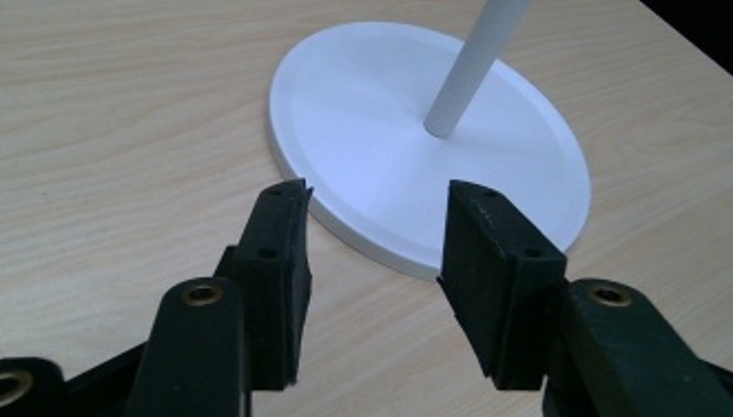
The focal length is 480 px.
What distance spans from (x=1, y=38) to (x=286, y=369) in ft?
0.944

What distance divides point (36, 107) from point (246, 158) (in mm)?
110

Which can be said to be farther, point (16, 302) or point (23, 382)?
point (16, 302)

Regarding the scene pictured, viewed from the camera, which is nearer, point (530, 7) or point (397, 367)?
point (397, 367)

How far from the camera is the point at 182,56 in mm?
294

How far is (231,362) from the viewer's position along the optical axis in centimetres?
5.9

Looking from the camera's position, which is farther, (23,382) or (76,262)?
(76,262)

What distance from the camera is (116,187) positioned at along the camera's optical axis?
0.227m

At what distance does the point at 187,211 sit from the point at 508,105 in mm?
228

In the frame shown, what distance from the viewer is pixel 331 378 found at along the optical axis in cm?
20.3

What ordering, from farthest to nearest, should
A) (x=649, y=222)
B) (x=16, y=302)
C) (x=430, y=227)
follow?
(x=649, y=222) → (x=430, y=227) → (x=16, y=302)

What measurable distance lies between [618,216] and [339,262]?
0.651 feet

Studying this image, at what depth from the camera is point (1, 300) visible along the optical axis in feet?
0.600

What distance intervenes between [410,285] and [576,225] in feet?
0.376

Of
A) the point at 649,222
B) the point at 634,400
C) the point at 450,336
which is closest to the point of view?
the point at 634,400

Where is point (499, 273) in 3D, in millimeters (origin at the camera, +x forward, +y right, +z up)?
(83, 23, -11)

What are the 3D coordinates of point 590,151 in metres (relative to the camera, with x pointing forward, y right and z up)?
(0.354, 0.161, 0.040)

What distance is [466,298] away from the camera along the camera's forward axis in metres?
0.100

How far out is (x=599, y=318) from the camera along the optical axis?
0.227 ft

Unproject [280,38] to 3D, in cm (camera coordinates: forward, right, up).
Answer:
(33.1, -6.0, 11.6)

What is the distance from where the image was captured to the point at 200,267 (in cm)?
21.6

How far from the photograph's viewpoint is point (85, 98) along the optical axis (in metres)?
0.253

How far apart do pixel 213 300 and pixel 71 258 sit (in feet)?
0.545
